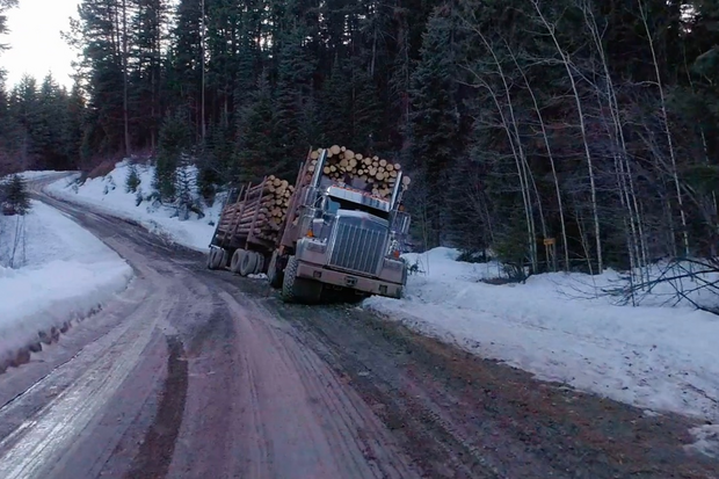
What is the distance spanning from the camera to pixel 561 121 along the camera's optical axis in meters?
17.6

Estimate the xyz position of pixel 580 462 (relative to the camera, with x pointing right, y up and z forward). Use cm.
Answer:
(161, -162, 446)

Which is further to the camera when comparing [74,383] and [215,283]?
[215,283]

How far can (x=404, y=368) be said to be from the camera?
745cm

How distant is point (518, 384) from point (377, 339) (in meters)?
3.19

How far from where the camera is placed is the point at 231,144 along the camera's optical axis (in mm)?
46031

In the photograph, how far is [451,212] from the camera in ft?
88.4

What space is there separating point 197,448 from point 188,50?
61.1 m

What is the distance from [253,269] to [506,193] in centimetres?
941

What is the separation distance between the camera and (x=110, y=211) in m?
47.4

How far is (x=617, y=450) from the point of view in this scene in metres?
4.68

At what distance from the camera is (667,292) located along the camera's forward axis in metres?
11.6

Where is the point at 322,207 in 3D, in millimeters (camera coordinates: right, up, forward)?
(-862, 766, 14484)

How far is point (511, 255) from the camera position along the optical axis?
19094 millimetres

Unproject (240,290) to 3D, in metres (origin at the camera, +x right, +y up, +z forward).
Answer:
(-3.30, -1.42, 17.03)

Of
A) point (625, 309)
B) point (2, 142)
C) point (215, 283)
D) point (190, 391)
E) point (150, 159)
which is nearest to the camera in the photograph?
point (190, 391)

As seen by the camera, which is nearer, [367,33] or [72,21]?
[367,33]

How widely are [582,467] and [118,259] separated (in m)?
26.0

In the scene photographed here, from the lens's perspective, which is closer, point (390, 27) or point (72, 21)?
point (390, 27)

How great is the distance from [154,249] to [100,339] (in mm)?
23798

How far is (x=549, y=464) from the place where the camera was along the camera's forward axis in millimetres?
4406

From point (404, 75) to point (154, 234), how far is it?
18633 millimetres

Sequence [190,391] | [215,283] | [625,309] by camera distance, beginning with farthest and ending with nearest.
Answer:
[215,283], [625,309], [190,391]
